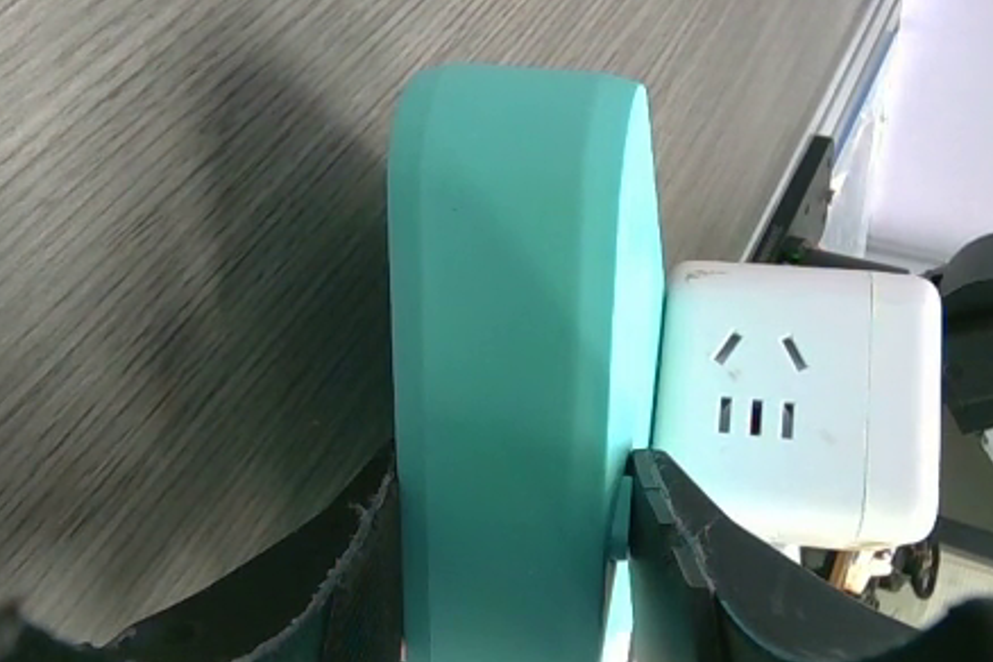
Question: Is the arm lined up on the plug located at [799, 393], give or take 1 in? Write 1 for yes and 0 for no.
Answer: 0

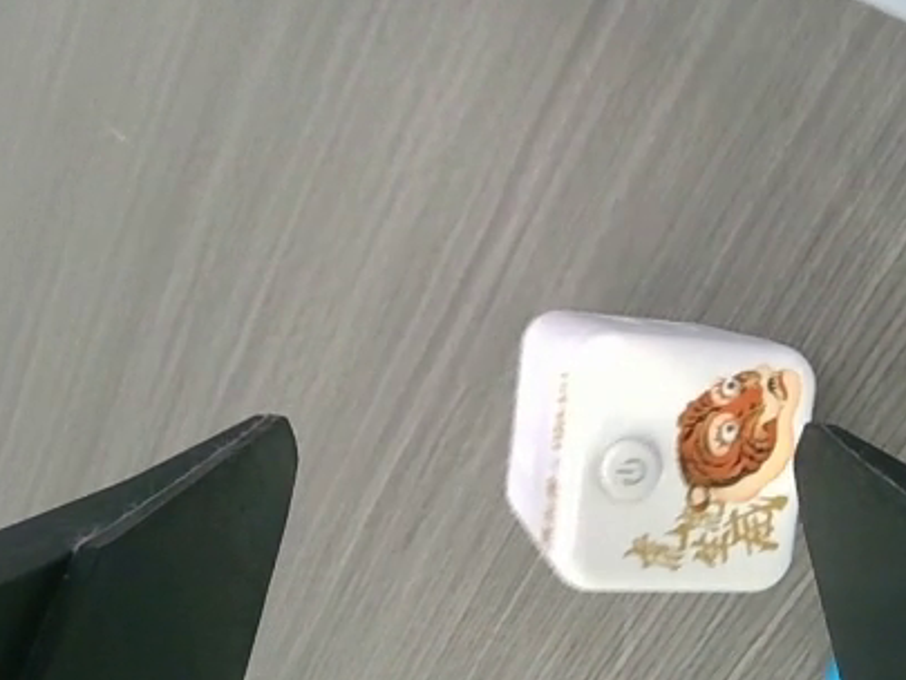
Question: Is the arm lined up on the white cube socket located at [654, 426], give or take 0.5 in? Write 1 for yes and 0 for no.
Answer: 0

